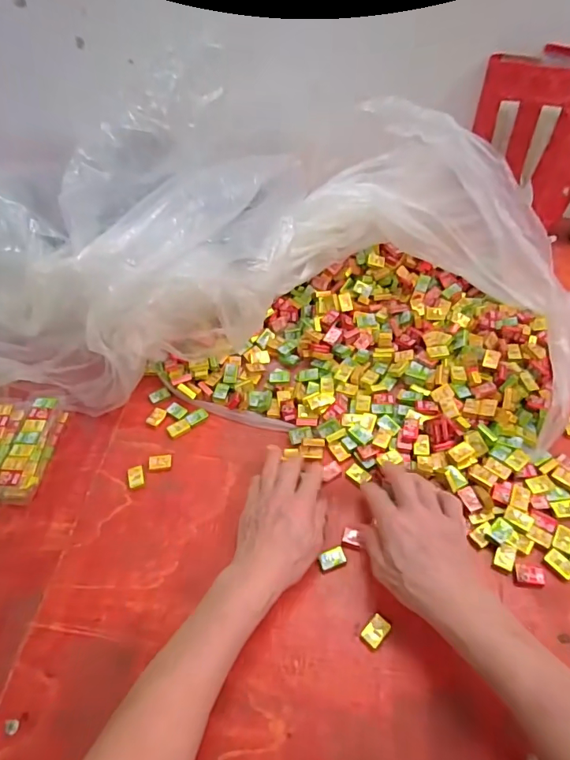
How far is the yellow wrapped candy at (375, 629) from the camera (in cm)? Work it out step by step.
Endpoints: (385, 618), (365, 644)
Real size ≈ 2.9 cm
Size in pixels = √((385 − 365)² + (644 − 618)²) = 33 px
Focal length ≈ 450 px
Distance from the camera = focal length × real size ÷ size in pixels = 450 × 2.9 ÷ 33 = 39.5 cm
